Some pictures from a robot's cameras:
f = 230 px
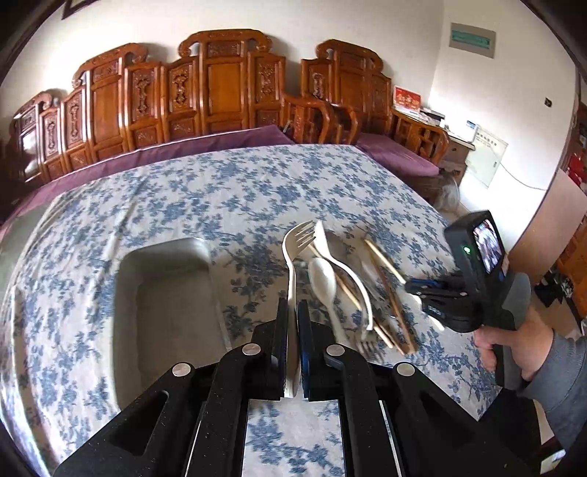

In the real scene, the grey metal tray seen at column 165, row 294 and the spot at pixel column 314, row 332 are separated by 237 mm, point to point.
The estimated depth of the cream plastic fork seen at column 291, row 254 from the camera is 173 mm.
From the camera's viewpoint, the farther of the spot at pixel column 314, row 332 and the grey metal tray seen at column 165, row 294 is the grey metal tray seen at column 165, row 294.
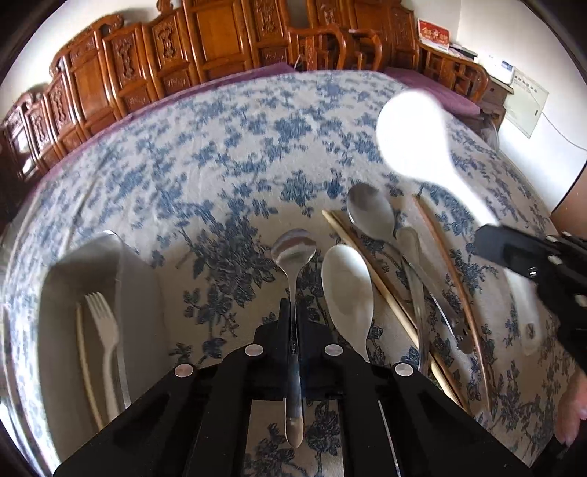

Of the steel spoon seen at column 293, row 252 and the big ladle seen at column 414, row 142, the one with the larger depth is the steel spoon.
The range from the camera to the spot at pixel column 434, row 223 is 176 mm.
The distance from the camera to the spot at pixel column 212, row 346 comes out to 134 mm.
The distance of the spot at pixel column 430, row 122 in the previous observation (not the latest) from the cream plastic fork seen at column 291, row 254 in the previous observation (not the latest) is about 1802 mm.
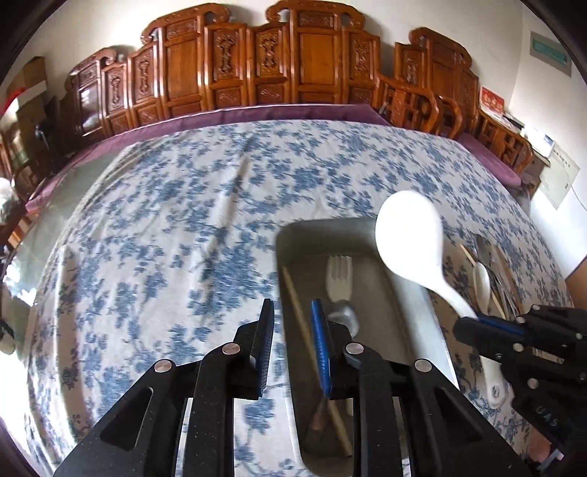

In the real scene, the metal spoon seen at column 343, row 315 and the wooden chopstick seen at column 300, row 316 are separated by 40 mm, point to point.
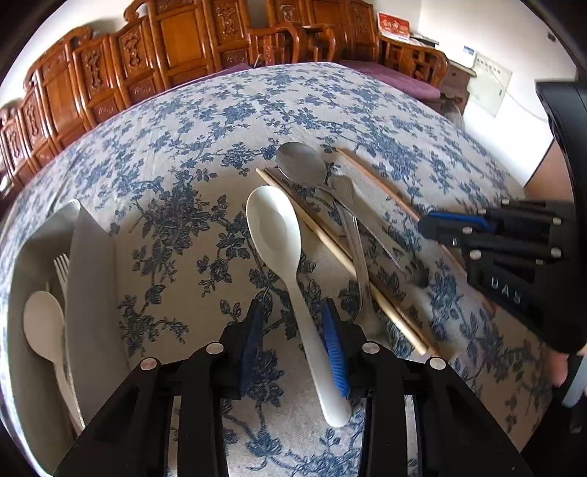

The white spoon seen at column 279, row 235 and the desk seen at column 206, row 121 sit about 230 mm from each other.
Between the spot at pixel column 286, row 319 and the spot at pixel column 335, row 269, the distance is 45 mm.
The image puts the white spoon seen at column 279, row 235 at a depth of 146 mm.
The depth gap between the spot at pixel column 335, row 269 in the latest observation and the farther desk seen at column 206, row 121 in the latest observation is 116 mm.
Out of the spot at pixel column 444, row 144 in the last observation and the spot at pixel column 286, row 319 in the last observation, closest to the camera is the spot at pixel column 286, row 319 in the last observation.
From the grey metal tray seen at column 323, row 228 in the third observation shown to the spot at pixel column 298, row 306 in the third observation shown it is 78 mm.
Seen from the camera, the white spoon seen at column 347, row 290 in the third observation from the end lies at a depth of 141 mm.
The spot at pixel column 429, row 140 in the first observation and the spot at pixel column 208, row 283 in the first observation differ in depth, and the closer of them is the spot at pixel column 208, row 283 in the first observation.
